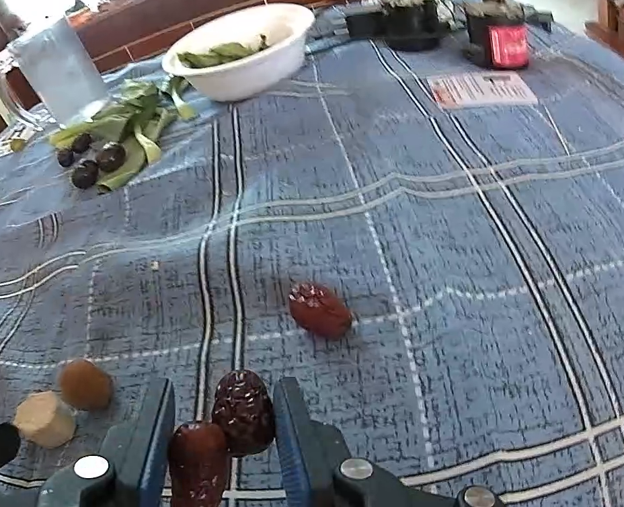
how much farther pixel [351, 64] is than pixel [159, 358]: 187 millimeters
pixel [379, 419] distance from lens: 141 millimeters
pixel [303, 449] range from camera: 83 millimeters
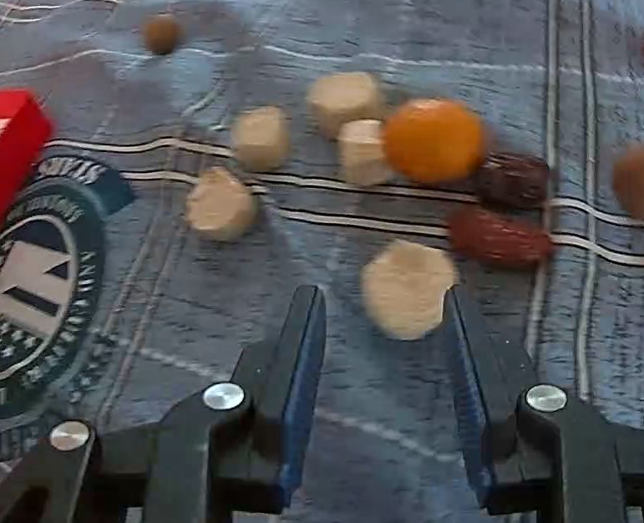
how much farther pixel [16, 154] is than pixel [284, 239]: 58 millimeters
pixel [269, 493] distance from lens: 72 millimeters
pixel [428, 125] range from camera: 157 millimeters
